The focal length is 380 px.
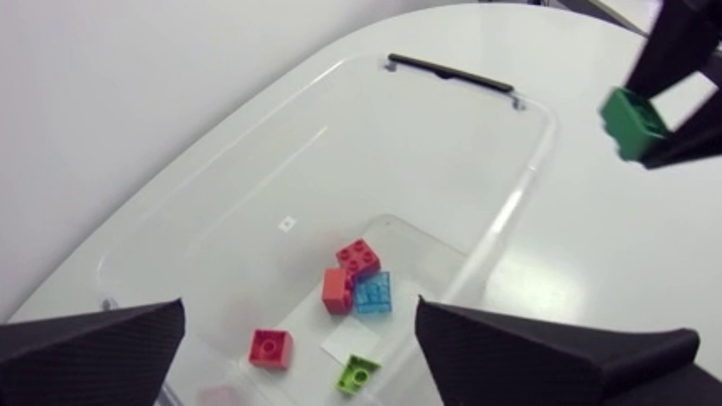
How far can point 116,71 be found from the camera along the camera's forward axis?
429 millimetres

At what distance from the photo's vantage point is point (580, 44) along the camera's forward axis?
24.61 inches

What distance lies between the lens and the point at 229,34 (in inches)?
22.05

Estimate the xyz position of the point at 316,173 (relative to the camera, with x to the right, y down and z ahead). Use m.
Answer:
(-0.037, -0.025, 0.318)

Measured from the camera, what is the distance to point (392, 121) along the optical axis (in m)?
0.336

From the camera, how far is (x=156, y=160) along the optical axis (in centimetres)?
54.2

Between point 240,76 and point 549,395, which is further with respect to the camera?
point 240,76

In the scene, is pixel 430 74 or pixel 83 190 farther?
pixel 83 190

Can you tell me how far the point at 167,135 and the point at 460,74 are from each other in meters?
0.473

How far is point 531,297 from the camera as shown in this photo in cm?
32.9

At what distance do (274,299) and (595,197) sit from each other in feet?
1.230

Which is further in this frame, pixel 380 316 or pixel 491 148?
pixel 380 316

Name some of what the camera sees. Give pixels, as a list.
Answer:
- lime brick [360, 376]

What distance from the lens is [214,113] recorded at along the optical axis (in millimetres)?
599

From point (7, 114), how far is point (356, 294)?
1.572ft

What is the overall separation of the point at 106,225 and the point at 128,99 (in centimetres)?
19.4

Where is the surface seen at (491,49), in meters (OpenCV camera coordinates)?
(0.248, -0.279, 0.634)

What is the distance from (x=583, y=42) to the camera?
2.066ft
